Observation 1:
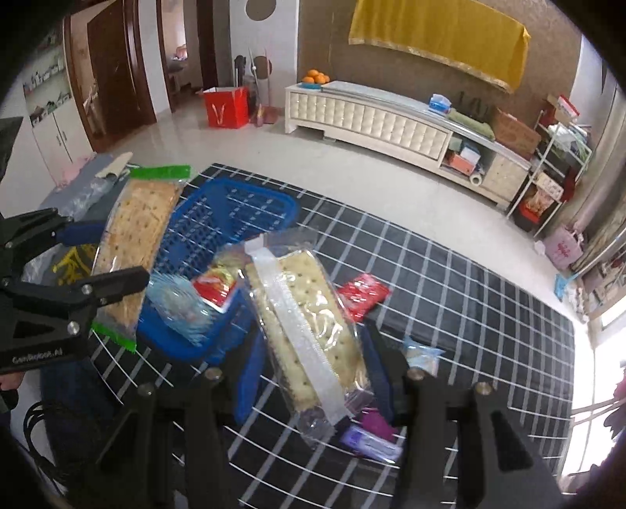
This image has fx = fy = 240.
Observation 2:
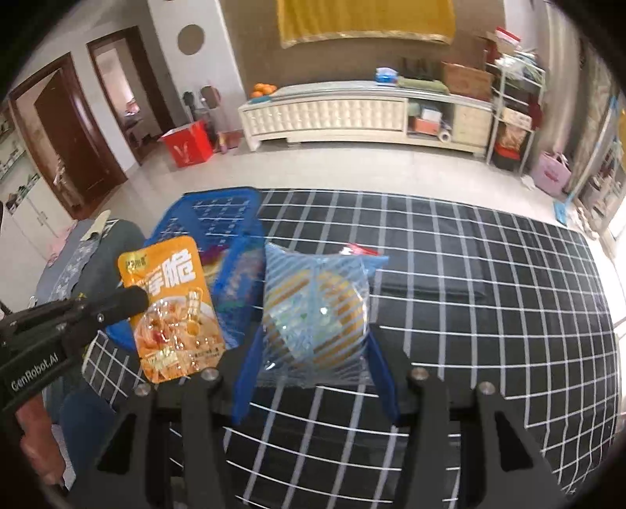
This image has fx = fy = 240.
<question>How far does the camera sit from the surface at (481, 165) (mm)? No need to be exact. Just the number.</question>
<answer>1164</answer>
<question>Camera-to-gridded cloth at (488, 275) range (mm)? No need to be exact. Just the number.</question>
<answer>315</answer>
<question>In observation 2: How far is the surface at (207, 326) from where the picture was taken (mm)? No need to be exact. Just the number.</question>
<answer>122</answer>
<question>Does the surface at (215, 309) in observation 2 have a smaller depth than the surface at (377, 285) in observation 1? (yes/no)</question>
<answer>yes</answer>
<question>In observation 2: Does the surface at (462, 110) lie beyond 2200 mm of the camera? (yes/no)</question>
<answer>no</answer>
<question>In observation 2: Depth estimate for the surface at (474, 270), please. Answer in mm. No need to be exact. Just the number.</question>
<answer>325</answer>
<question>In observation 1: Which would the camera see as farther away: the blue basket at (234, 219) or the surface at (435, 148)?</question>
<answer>surface at (435, 148)</answer>
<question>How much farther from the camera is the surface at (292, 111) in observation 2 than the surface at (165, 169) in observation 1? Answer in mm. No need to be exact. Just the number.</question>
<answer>1183</answer>
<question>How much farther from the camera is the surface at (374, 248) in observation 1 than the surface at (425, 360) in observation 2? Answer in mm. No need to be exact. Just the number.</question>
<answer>174</answer>
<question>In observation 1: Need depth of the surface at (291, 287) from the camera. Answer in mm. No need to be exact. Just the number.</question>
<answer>113</answer>
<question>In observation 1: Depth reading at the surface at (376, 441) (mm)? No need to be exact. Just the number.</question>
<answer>229</answer>
